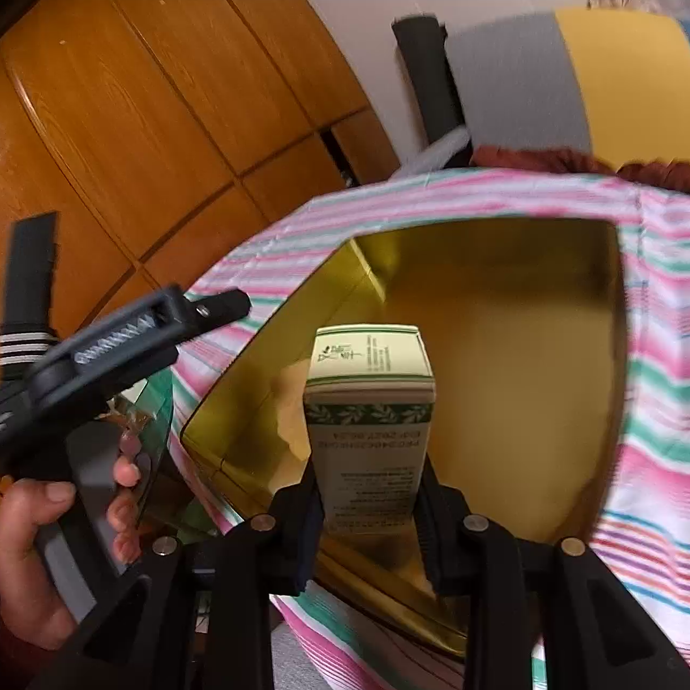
the green-and-white carton at (370, 406) span across: 31 mm.
viewer distance to the sponge at (290, 406): 279 mm.
the tray at (483, 250) compared to the green-and-white carton at (370, 406), nearer: The green-and-white carton.
